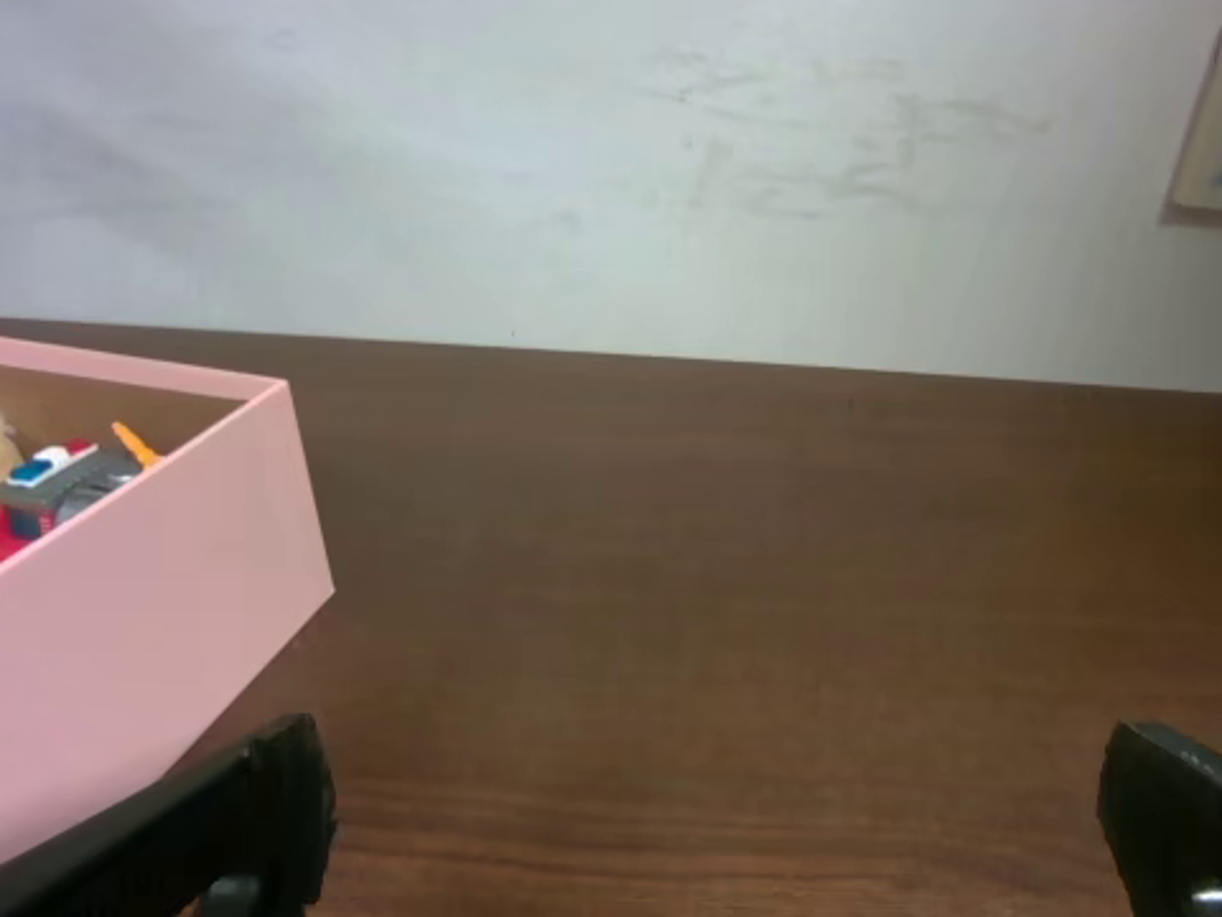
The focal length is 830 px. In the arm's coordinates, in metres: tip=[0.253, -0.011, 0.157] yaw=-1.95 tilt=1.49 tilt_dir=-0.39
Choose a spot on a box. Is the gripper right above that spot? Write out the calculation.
Box: pixel (98, 648)
Going straight down, the gripper lands: below the picture
Gap right in the picture ≈ -0.180 m
Gap up in the picture ≈ 0.118 m
Picture right, in the arm's axes = (cos(yaw), sin(yaw)) = (cos(-1.95), sin(-1.95)) = (-0.370, -0.929)
Picture up, in the arm's axes = (-sin(yaw), cos(yaw)) = (0.929, -0.370)
Move = gap right × picture right + gap up × picture up = -0.180 × (-0.370, -0.929) + 0.118 × (0.929, -0.370) = (0.176, 0.124) m
New position = tip + move = (0.253, -0.011) + (0.176, 0.124) = (0.429, 0.113) m
Distance to move = √(0.176² + 0.124²) = 0.215 m
Lined up (within 0.02 m)? 0.215 ≥ 0.02, so no
